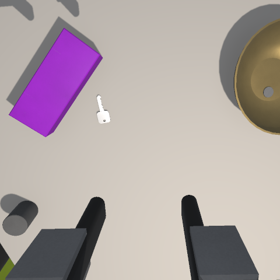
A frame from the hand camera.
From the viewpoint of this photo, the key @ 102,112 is three hundred ninety-one millimetres away.
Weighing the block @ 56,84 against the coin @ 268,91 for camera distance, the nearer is the block.
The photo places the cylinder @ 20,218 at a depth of three hundred seventy-four millimetres.
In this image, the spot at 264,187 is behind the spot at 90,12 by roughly eighty-one millimetres.
